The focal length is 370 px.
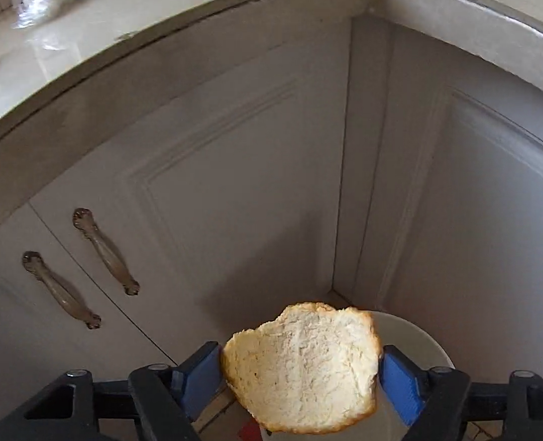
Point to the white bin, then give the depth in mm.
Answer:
[420, 347], 427 mm

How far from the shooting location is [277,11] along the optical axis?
9.57 inches

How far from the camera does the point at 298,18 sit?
0.260m

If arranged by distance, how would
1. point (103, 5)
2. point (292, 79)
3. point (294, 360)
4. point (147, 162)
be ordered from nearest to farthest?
point (294, 360), point (103, 5), point (147, 162), point (292, 79)

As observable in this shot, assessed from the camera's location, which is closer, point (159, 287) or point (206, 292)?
point (159, 287)

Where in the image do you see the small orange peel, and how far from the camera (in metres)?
(305, 368), 0.124 metres

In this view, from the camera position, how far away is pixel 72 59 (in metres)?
0.180

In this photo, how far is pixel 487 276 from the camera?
447 mm

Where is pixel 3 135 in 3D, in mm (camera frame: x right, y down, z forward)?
(-142, -49, 158)

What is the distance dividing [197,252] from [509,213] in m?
0.370

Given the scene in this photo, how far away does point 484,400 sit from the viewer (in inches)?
2.86

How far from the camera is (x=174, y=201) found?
1.223ft

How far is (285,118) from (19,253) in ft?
1.010

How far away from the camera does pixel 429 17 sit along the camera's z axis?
0.261m

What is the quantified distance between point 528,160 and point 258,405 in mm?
347

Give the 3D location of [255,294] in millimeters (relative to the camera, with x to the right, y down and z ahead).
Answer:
(-27, 123, 620)

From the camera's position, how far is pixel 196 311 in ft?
1.692

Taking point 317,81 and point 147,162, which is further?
point 317,81

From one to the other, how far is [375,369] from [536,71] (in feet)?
0.834
